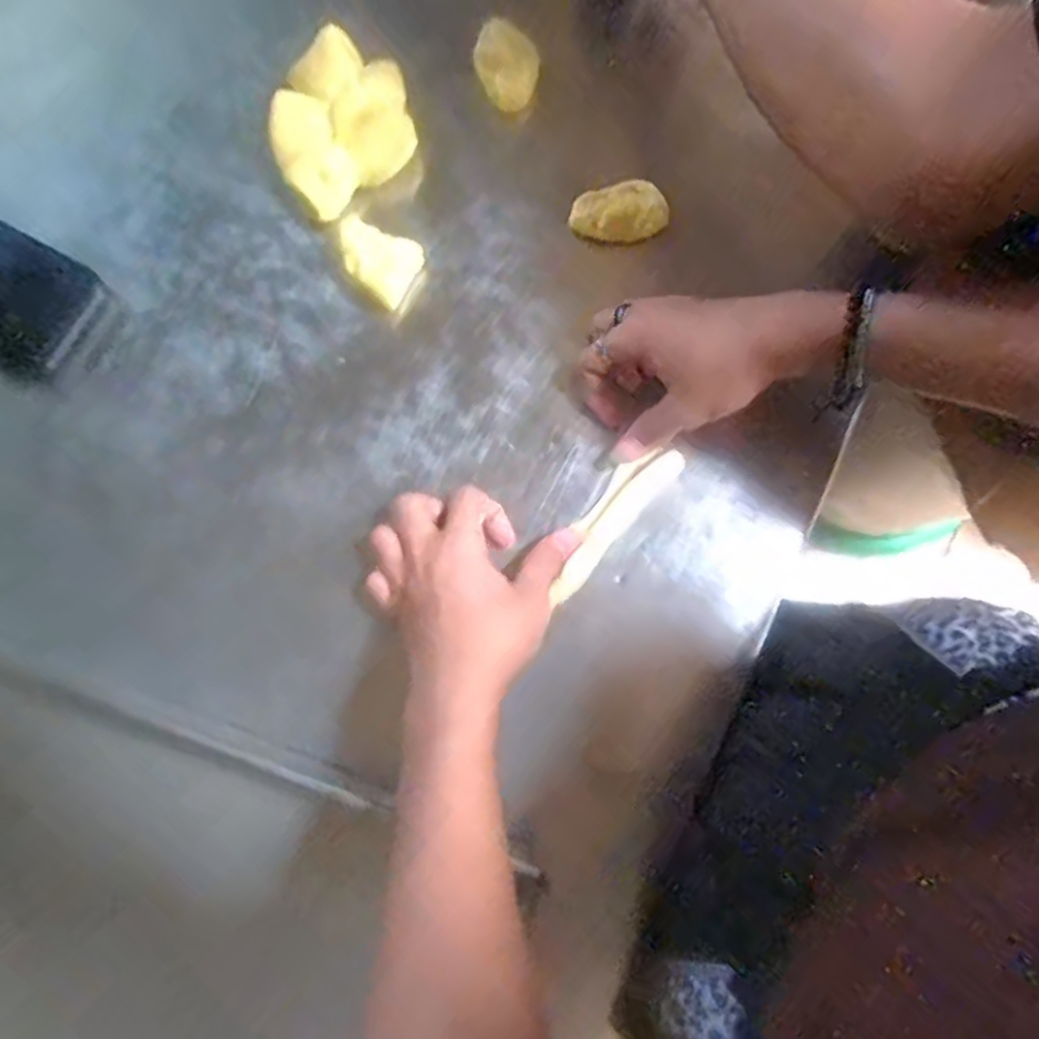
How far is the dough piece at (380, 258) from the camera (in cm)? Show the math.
Endpoints: (336, 226), (424, 280)
Real size ≈ 6.5 cm
Size in pixels = √((424 - 336)² + (280 - 226)²) = 103 px
Focal length ≈ 720 px
Depth = focal length · real size / size in pixels = 720 · 6.5 / 103 = 45.4 cm
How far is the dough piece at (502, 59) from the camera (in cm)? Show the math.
Endpoints: (506, 19), (506, 114)
Real size ≈ 6.3 cm
Size in pixels = 114 - 19 = 95 px
Depth = focal length · real size / size in pixels = 720 · 6.3 / 95 = 47.7 cm
